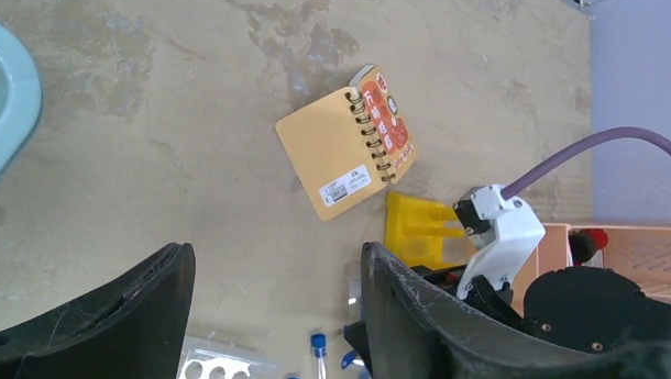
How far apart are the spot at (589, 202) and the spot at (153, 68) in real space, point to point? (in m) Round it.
About 0.70 meters apart.

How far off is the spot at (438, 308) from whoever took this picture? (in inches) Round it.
Roughly 4 inches from the viewpoint.

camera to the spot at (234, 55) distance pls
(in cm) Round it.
Looks like 39 centimeters.

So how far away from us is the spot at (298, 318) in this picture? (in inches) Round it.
It's 17 inches away.

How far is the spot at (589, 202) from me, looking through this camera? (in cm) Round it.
Approximately 78 centimeters.

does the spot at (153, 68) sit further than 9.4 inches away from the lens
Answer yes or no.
Yes.

